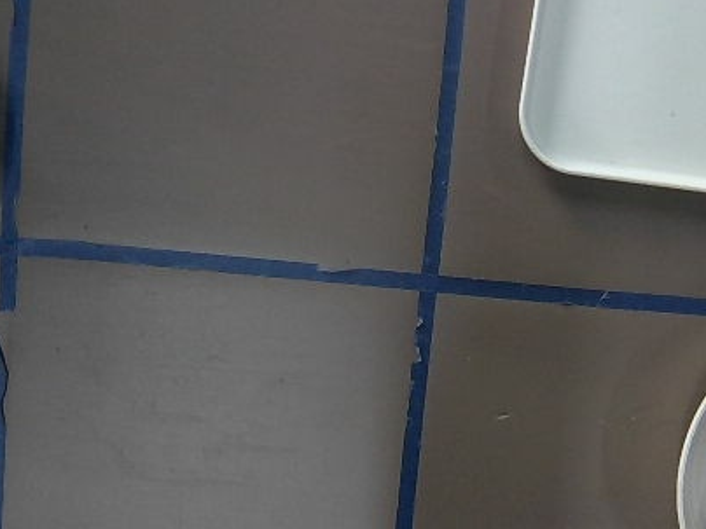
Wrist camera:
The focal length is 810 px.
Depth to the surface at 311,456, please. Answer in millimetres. 468 mm.
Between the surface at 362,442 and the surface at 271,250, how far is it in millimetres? 123 mm.
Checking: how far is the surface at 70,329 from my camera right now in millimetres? 471 mm.
